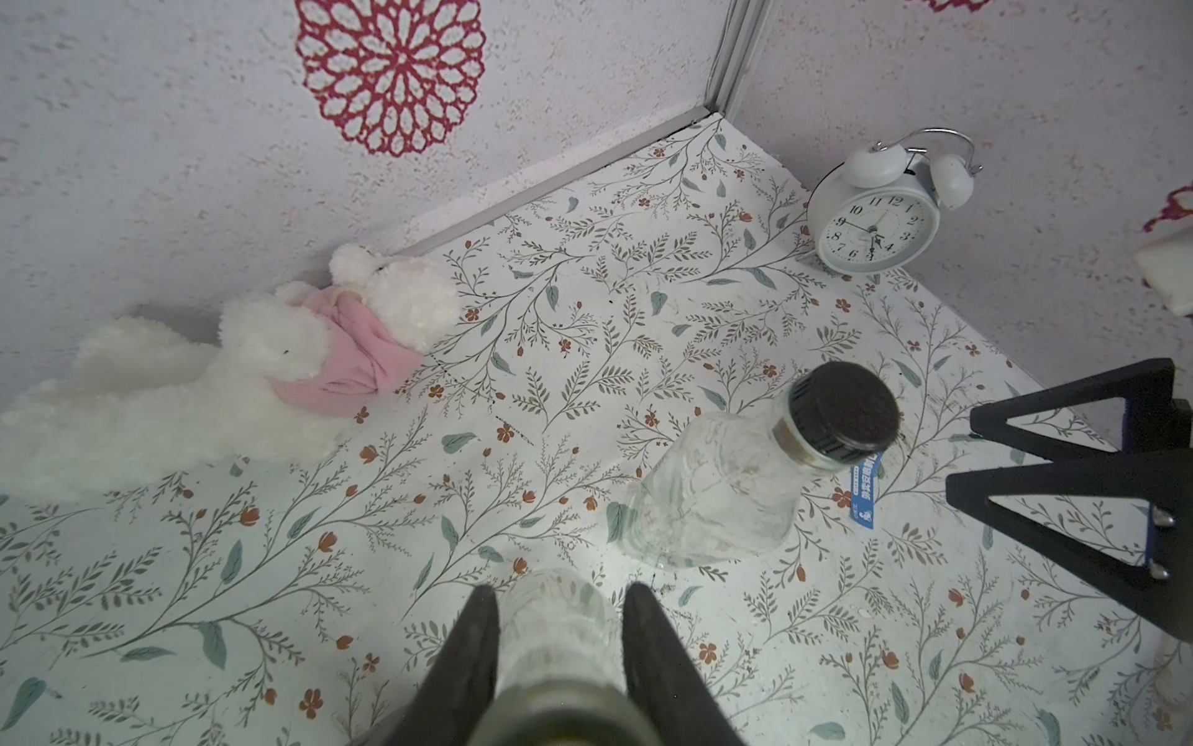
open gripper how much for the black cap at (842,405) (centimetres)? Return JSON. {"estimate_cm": 3.0}
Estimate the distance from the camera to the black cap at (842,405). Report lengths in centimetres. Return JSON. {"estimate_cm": 12.6}
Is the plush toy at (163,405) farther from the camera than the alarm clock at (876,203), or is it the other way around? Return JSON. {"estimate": "alarm clock"}
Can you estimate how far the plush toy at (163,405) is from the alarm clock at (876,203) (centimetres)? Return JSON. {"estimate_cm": 61.7}
